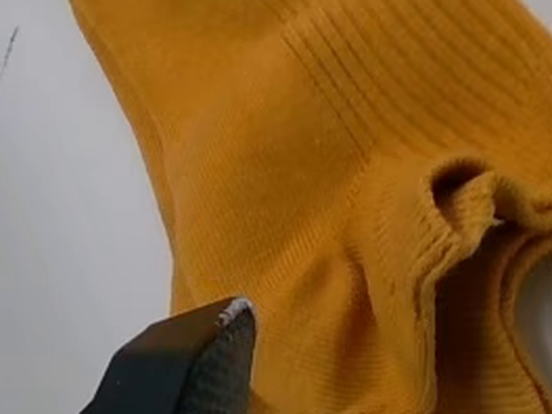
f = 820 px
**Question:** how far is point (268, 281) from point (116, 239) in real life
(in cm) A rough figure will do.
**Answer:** 6

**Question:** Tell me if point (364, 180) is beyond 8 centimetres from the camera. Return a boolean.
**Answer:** true

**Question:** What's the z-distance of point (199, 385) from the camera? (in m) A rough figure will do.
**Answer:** 0.08

